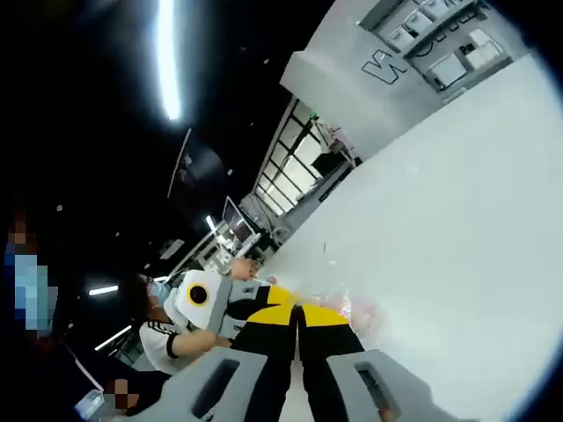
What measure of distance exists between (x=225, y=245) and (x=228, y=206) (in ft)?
16.35

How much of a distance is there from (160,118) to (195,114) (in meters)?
0.55

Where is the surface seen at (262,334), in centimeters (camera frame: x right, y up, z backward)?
(-1.4, -5.4, -7.4)

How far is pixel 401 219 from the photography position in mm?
264

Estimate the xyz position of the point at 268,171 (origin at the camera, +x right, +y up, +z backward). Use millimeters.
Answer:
(-688, 1386, -5324)

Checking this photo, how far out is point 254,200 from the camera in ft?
18.41

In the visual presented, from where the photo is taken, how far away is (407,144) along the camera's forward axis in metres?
0.58

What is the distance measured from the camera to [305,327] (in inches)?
3.23

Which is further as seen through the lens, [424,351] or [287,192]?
[287,192]

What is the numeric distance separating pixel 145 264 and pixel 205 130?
394.1 centimetres

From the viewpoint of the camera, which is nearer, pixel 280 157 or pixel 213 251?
pixel 280 157

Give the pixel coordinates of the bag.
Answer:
[356,315]

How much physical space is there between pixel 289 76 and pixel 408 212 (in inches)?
117.46

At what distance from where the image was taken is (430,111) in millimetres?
1469

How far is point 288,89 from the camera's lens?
2454 millimetres

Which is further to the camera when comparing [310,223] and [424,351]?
[310,223]

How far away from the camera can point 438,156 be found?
294mm

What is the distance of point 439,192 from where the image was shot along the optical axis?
0.22 m
